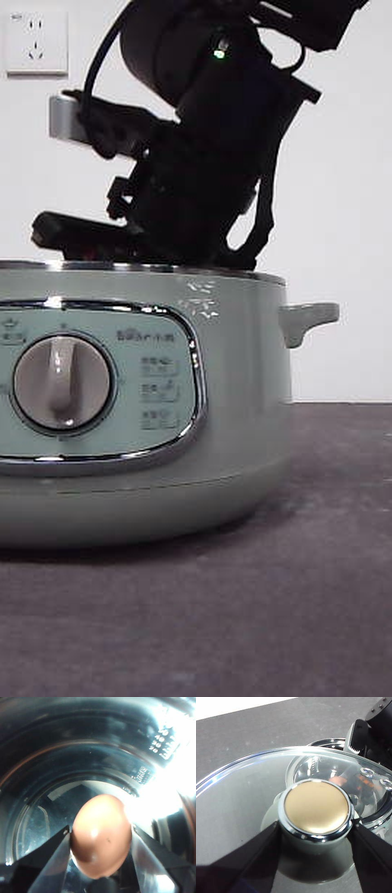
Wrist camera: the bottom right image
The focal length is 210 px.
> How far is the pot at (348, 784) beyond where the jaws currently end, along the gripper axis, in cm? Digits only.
9
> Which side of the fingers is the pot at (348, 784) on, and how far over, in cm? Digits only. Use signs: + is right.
+3
